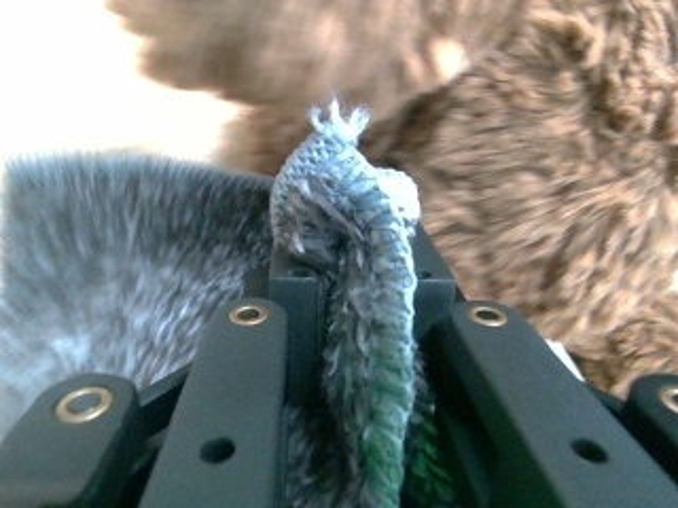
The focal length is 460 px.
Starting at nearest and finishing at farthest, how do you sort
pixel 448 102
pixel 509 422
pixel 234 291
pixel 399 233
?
pixel 509 422 → pixel 399 233 → pixel 234 291 → pixel 448 102

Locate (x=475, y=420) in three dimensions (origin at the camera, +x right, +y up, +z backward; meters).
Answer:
(0.020, -0.025, -0.070)

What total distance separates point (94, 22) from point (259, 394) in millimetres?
160

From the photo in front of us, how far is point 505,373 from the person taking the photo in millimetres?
65

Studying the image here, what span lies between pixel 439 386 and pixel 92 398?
0.181 feet

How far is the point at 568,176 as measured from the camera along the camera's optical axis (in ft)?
0.526

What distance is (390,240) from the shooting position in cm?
8.1

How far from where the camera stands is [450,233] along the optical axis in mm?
164

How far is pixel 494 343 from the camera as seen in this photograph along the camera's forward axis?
72mm

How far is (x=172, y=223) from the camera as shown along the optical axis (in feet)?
0.450

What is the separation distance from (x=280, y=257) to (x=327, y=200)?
0.015 meters

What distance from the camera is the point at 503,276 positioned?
0.169m

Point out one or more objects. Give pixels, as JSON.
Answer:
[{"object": "fuzzy grey cloth", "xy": [109, 255]}]

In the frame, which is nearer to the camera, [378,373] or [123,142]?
[378,373]

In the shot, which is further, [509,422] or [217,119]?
[217,119]

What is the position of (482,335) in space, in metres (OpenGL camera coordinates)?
(0.022, -0.013, -0.074)

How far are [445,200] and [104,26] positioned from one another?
13.6 centimetres

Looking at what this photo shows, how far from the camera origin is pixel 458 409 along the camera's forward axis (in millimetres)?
75
